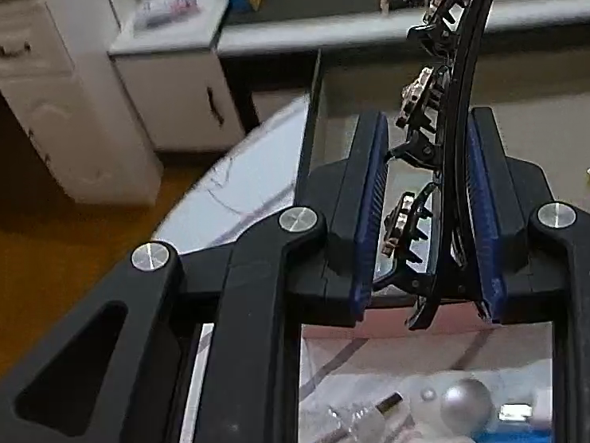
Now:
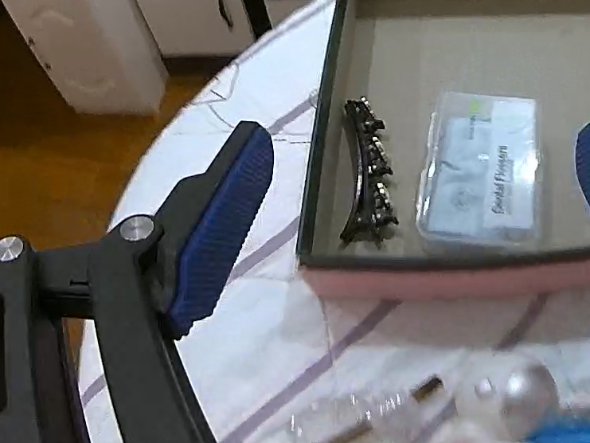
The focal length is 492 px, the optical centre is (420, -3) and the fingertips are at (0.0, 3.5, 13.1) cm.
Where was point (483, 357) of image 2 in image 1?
[433, 378]
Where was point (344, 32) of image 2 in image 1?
[317, 130]
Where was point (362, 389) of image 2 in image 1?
[338, 405]
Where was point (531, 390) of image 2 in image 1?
[467, 397]
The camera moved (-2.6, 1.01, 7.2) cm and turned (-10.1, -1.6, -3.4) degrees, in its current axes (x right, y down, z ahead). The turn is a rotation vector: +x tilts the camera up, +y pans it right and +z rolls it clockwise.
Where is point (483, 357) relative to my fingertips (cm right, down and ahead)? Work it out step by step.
In image 1: (433, 378)
Lens distortion: too large to triangulate
Estimated depth: about 18.6 cm
Right of the camera: about 3.0 cm
Down from the camera: about 17.1 cm
From the fingertips = (right, down, depth) - fingertips = (3.0, 17.1, 18.6) - (0.0, 3.5, 13.1) = (3.0, 13.6, 5.5) cm
If I closed now, would that point be between the fingertips? no
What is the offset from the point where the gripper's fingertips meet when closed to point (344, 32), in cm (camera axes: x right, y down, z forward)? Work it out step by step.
In image 1: (317, 130)
Lens distortion: too large to triangulate
Estimated depth: about 30.9 cm
Right of the camera = (x - centre x) * depth / focal length = (344 - 420) * 30.9 / 492 = -4.8 cm
Down from the camera = (y - centre y) * depth / focal length = (32 - (-3)) * 30.9 / 492 = 2.2 cm
From the fingertips = (right, down, depth) - fingertips = (-4.8, 2.2, 30.9) - (0.0, 3.5, 13.1) = (-4.8, -1.3, 17.8) cm
If I closed now, would that point be between the fingertips? no
